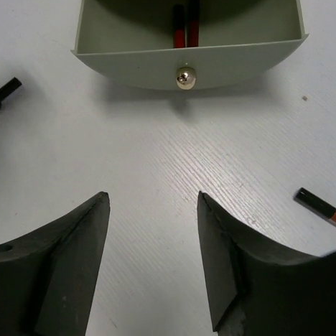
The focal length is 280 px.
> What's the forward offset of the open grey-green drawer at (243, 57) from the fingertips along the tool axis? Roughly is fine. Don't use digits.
one hundred sixty-eight millimetres
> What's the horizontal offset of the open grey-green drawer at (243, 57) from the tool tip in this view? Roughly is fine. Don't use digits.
right eighty millimetres
